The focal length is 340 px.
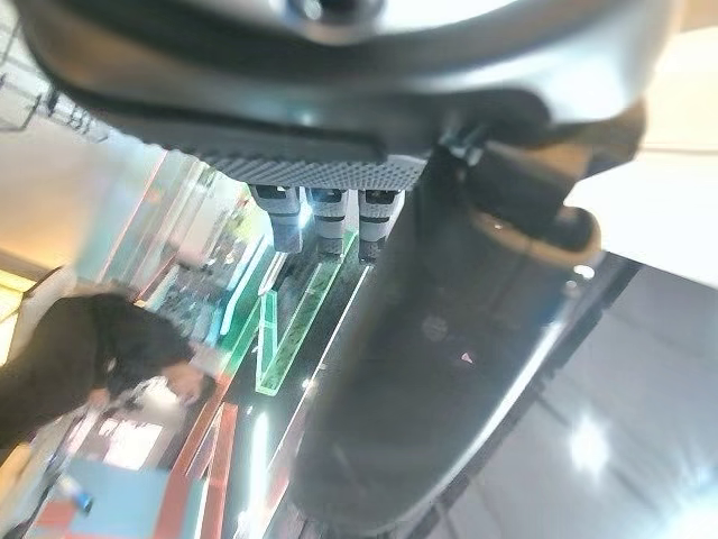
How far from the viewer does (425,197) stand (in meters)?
0.057

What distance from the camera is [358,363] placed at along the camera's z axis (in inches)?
2.56

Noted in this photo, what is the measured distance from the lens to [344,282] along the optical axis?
0.534 ft

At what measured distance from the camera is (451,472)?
73mm

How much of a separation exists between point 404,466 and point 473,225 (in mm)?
51

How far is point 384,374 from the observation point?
65mm

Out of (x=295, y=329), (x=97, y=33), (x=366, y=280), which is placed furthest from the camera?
(x=295, y=329)

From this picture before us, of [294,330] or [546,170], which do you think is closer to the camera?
[546,170]

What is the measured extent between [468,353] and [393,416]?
20mm

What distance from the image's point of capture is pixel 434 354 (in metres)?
0.063

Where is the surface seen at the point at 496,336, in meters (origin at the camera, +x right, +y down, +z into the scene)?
(0.022, 0.009, 0.062)

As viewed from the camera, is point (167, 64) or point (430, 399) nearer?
point (167, 64)

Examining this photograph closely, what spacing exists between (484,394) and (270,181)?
7.4cm

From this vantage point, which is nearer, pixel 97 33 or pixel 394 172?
pixel 97 33

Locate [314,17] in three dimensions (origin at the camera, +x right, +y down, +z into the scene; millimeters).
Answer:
(-7, -32, 41)

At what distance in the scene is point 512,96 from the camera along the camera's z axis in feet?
0.158

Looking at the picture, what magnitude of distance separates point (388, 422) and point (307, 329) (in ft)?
0.374

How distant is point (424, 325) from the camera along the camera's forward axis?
0.061m

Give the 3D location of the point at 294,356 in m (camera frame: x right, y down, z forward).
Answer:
(-0.043, 0.039, 0.182)

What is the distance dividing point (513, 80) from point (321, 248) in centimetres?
13.6

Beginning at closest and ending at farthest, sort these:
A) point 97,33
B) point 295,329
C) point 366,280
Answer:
point 97,33
point 366,280
point 295,329

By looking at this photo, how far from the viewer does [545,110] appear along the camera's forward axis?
5.0 centimetres

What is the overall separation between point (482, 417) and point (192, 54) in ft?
0.248
